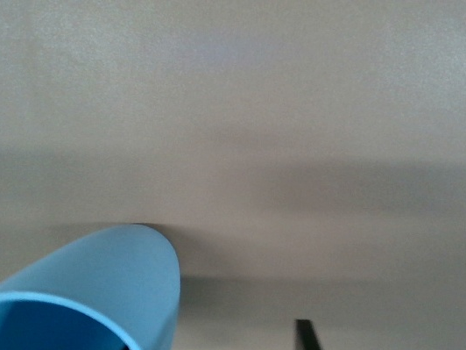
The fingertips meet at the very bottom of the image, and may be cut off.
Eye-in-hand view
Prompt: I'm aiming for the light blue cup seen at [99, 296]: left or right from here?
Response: left

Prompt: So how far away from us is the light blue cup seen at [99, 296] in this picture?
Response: 0.114 meters

